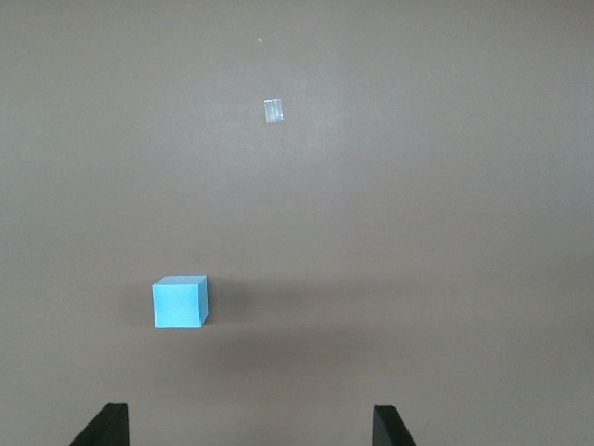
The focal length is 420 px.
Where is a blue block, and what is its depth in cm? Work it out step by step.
Pixel: (181, 295)
Endpoints: (180, 276), (180, 327)
Apparent size = 327 - 276 = 51 px
True size ~ 7.0 cm
Depth = focal length * true size / apparent size = 420 * 7.0 / 51 = 57.6 cm
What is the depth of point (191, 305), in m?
0.547
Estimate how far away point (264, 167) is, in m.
0.576
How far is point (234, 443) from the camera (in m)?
0.647
